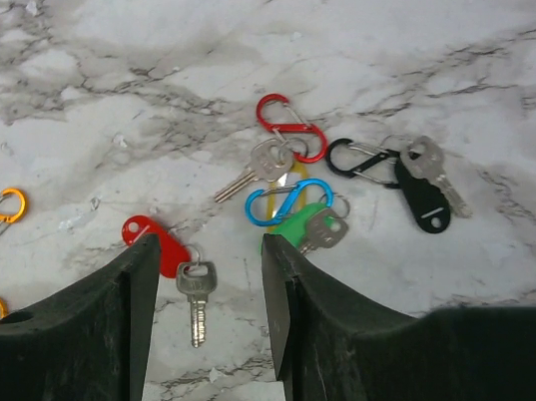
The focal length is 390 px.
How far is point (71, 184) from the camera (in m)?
0.265
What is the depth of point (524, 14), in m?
0.224
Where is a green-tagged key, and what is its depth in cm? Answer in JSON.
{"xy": [291, 229], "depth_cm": 22.8}
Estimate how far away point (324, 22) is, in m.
0.243
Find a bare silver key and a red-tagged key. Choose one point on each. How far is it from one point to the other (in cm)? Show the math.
Bare silver key: at (197, 287), depth ≈ 24.4 cm
Red-tagged key: at (174, 252), depth ≈ 24.4 cm
Difference across the image ≈ 2.6 cm
Depth difference = 24.4 − 24.4 = 0.0 cm
Distance = √(difference across the image² + depth difference²) = √(2.6² + 0.0²) = 2.6 cm
